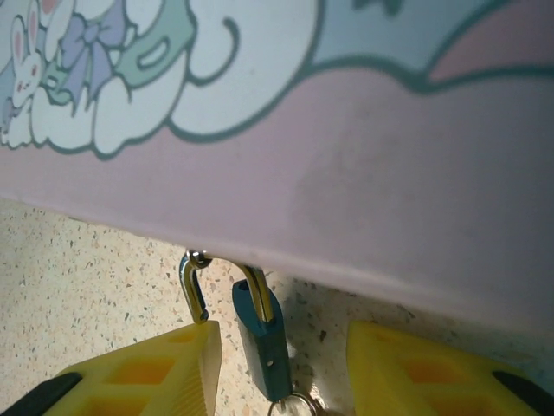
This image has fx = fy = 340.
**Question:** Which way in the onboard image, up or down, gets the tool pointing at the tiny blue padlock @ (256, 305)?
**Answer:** Up

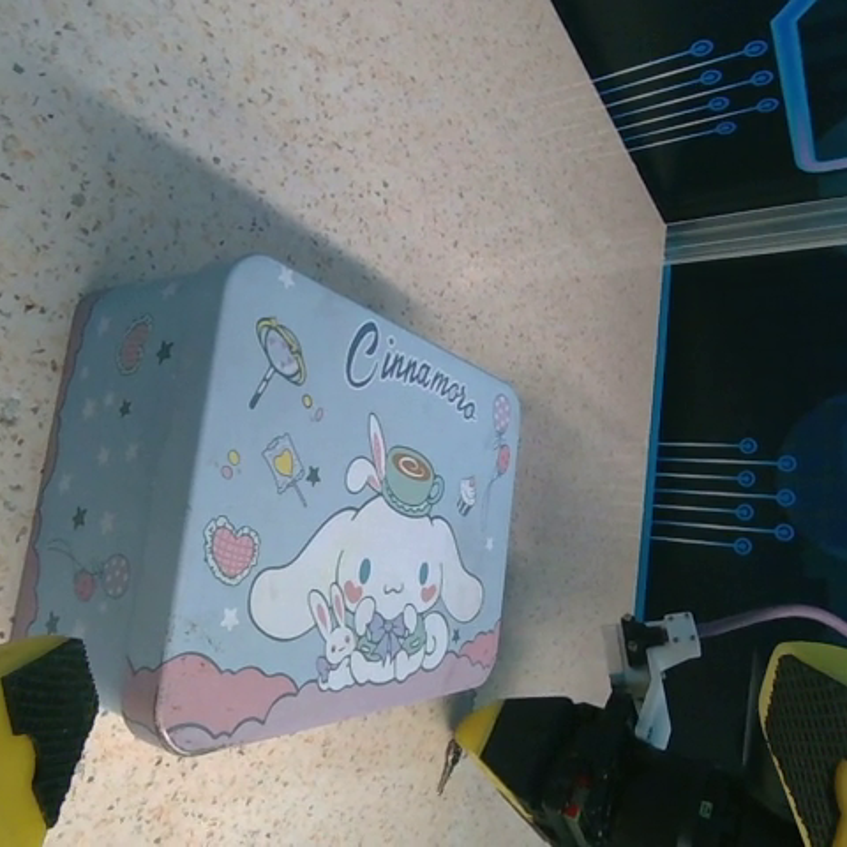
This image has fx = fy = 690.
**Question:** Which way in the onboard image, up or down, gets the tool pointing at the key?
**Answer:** Down

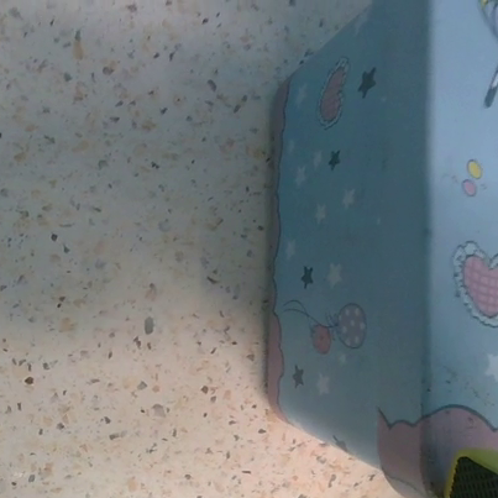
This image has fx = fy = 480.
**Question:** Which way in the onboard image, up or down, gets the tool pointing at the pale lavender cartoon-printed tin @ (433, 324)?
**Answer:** Up

